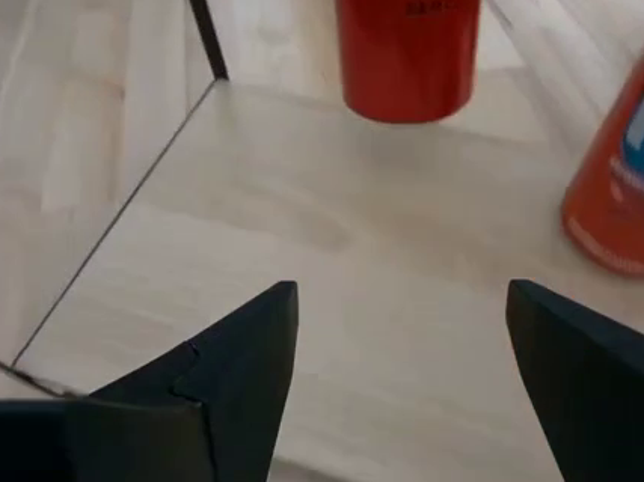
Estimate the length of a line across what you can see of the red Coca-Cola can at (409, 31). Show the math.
Real span ≈ 6.0 cm
Endpoints: (340, 31), (477, 31)
Span in pixels = 477 − 340 = 137 px
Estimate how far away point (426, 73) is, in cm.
21.7
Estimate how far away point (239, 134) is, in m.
0.28
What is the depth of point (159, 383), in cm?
6.2
